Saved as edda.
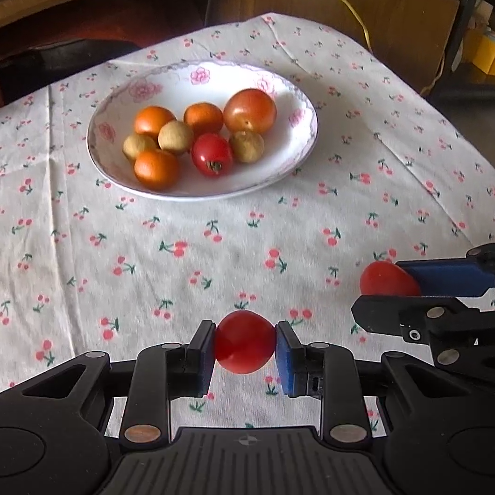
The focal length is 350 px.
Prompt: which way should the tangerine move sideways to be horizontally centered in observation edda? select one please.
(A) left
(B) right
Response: (B) right

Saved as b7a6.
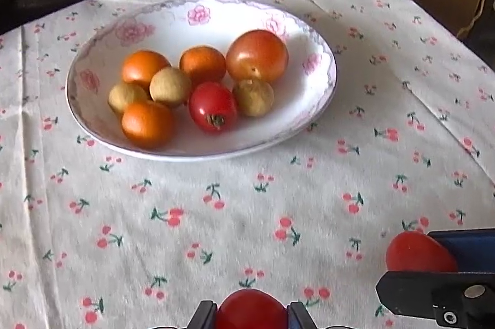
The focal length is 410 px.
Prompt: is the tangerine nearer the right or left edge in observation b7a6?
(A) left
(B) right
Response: (A) left

